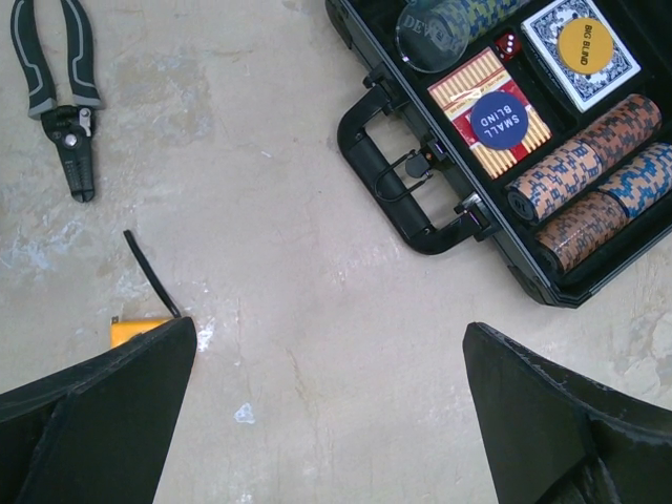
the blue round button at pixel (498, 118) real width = 48 millimeters
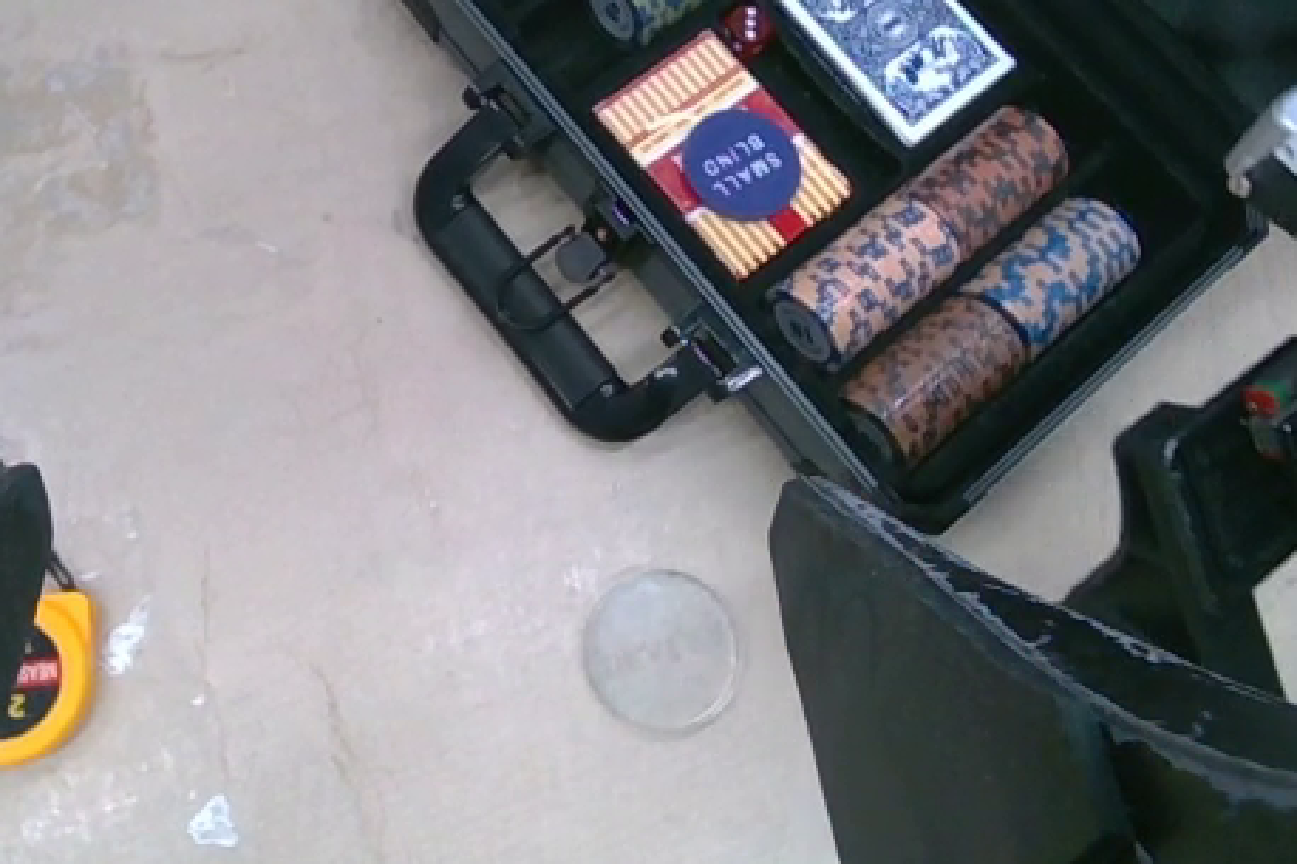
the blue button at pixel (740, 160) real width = 48 millimeters
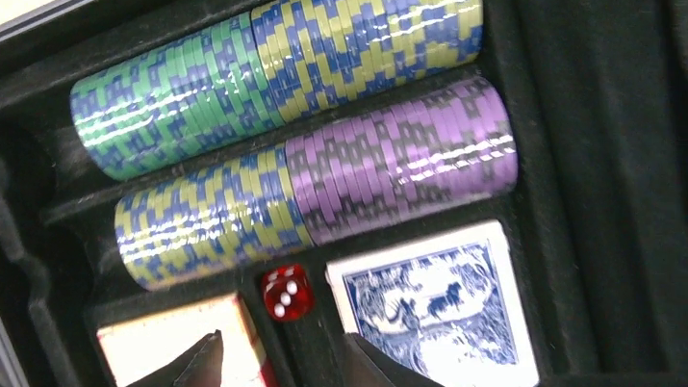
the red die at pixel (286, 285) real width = 18 millimeters
